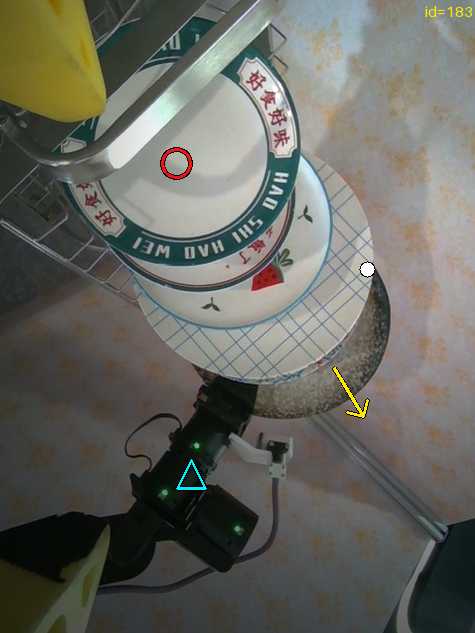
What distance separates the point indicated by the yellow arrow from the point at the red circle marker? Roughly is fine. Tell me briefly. Around 0.69 m.
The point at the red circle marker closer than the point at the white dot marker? yes
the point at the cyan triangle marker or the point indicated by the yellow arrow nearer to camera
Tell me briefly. Going with the point at the cyan triangle marker.
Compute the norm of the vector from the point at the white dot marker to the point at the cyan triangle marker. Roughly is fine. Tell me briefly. Around 0.29 m, point to point.
